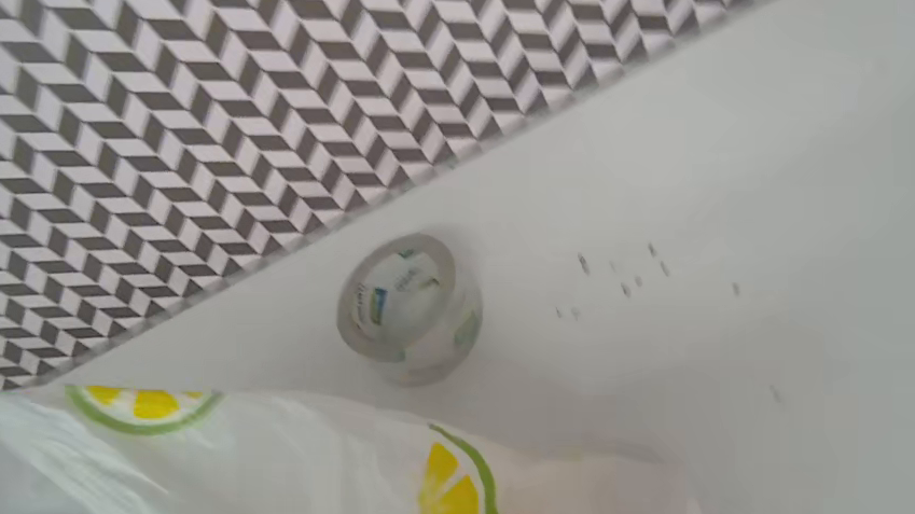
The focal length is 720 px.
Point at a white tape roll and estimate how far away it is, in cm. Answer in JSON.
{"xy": [413, 299], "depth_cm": 54.4}
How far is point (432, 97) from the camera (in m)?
0.64
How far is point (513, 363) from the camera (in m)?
0.50
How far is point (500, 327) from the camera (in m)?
0.52
